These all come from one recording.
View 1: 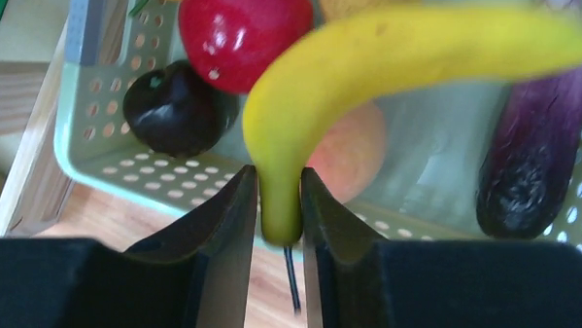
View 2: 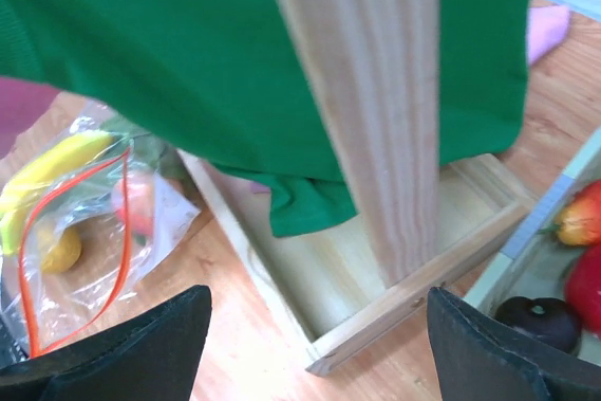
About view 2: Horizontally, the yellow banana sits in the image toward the left.
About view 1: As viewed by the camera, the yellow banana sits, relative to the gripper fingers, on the right.
